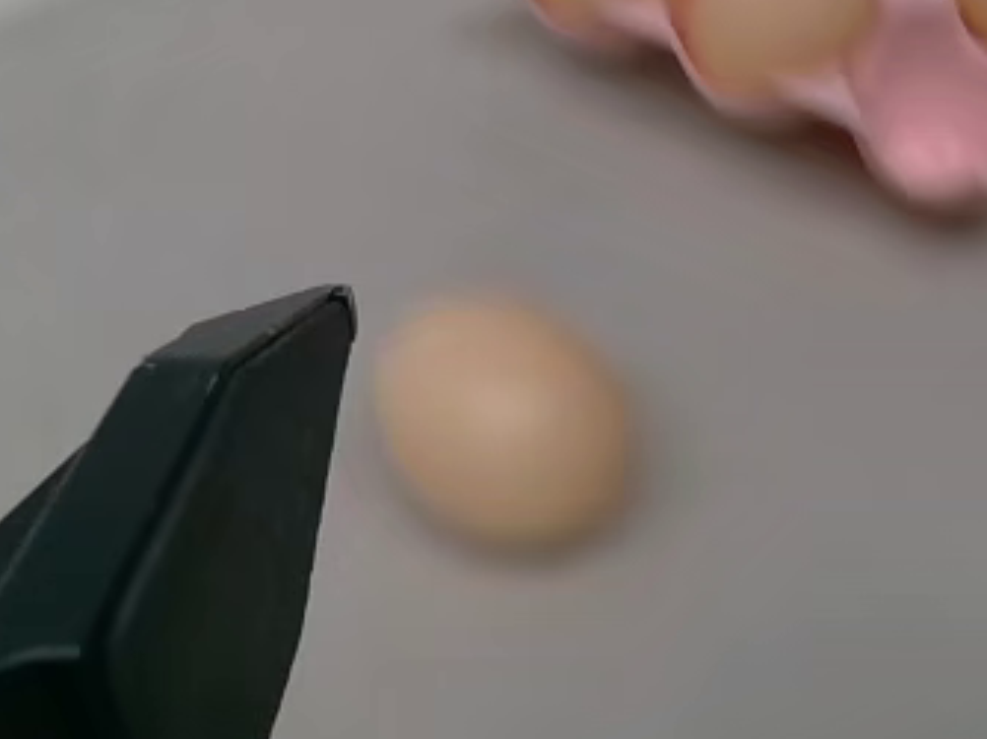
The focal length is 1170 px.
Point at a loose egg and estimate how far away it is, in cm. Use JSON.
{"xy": [503, 418], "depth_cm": 18.7}
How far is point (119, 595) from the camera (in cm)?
6.0
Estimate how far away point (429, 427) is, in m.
0.192
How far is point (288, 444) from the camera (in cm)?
8.3
